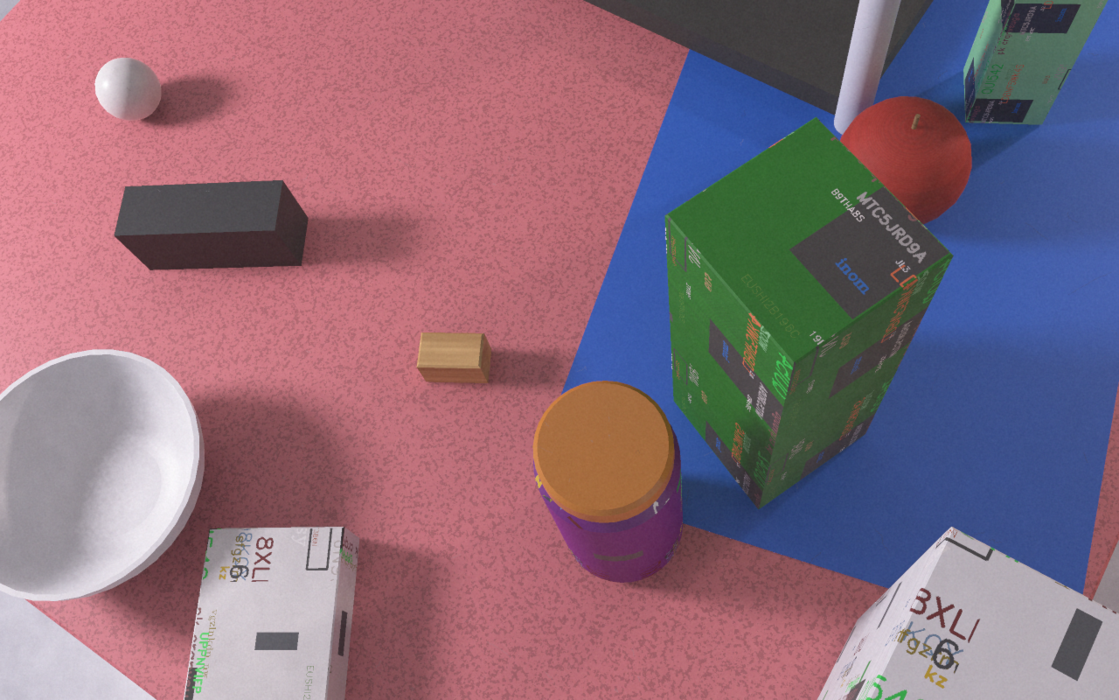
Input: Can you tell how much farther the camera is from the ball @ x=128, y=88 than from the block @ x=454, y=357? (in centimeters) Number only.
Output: 9.0
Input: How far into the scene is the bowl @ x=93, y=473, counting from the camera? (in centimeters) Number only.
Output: 57.4
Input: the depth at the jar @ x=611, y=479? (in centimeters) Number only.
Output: 39.9
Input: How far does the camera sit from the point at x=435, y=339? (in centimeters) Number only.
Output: 55.9
